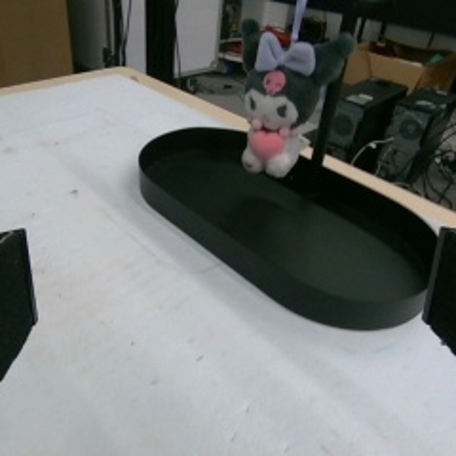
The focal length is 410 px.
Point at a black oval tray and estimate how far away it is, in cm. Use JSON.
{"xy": [331, 247], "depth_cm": 35.2}
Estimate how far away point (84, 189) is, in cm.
41.1
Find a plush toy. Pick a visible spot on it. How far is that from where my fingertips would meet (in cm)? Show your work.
Where the fingertips would meet: pixel (216, 251), depth ≈ 11.2 cm
Plush toy: pixel (289, 75), depth ≈ 33.2 cm
Ahead = object depth − fingertip depth = 33.2 − 11.2 = 22.0 cm
Right of the fingertips ≈ 7.6 cm
Down from the fingertips ≈ -12.9 cm
Total distance = √(ahead² + right² + down²) = √(22.0² + 7.6² + (-12.9)²) = 26.6 cm
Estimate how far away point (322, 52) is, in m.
0.321
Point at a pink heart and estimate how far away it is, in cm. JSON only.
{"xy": [266, 141], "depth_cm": 36.9}
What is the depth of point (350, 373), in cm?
25.5
